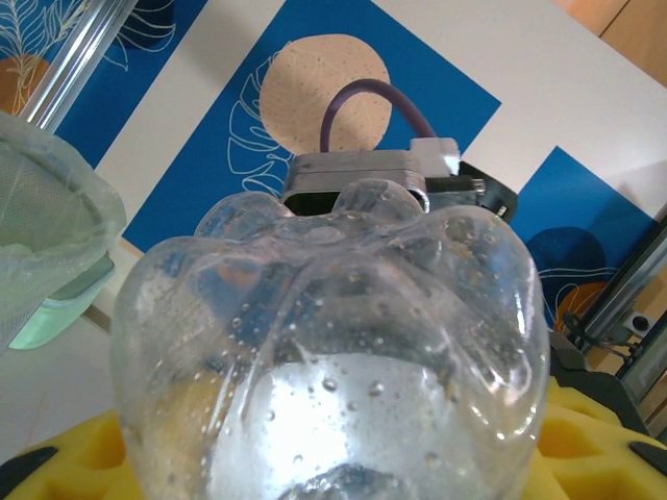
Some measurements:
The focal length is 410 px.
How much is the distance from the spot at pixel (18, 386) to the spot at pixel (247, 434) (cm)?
About 61.6 centimetres.
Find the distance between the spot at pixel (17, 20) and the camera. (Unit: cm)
60.3 centimetres from the camera.
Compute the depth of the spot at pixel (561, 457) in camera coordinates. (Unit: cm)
About 6.4 centimetres from the camera.
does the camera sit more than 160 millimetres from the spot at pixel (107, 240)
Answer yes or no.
Yes.
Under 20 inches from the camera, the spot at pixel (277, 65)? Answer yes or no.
No.
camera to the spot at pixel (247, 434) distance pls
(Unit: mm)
It's roughly 53 millimetres from the lens.
